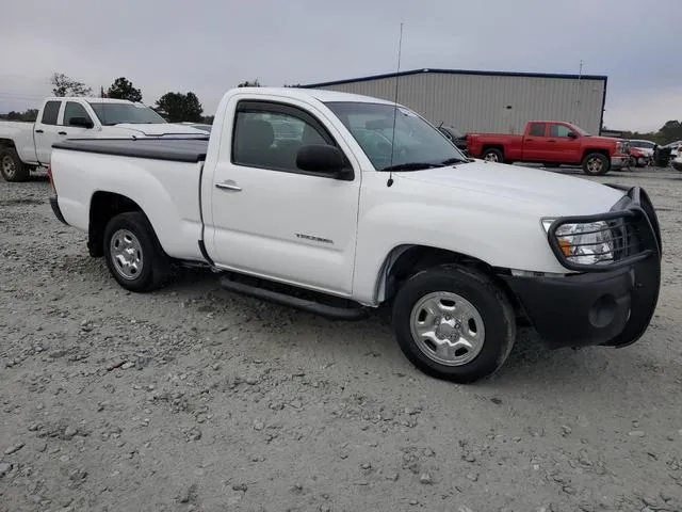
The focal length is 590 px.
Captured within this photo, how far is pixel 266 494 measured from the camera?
2.71 m

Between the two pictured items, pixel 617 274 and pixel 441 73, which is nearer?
pixel 617 274

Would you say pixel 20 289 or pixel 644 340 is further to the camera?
pixel 20 289

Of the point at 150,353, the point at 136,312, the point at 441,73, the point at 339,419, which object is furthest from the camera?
the point at 441,73

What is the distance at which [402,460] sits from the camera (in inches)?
118

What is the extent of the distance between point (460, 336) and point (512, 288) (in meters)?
0.47

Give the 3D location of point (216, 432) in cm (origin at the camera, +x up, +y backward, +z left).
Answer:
(-96, -319, 67)

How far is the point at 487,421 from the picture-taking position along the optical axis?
3.34 meters

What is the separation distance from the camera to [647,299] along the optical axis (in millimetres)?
3602

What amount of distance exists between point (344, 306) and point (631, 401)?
2183 mm

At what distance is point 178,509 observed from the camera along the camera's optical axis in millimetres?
2605

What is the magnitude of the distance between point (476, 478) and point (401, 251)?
146 centimetres

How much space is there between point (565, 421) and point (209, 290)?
11.0 feet

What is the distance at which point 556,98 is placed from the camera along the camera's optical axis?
1240 inches

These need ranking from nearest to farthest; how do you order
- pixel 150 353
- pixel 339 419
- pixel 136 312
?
pixel 339 419 → pixel 150 353 → pixel 136 312

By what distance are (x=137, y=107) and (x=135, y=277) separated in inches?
329

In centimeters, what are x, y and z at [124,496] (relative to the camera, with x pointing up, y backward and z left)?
(-109, -268, 99)

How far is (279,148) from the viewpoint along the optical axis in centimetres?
425

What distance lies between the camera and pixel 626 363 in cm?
410

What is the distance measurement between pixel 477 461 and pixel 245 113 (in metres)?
2.96

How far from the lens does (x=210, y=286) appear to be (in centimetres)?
564

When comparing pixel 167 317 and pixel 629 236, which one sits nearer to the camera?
pixel 629 236

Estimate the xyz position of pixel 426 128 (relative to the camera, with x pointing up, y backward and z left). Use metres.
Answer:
(1.07, -4.96, -0.72)
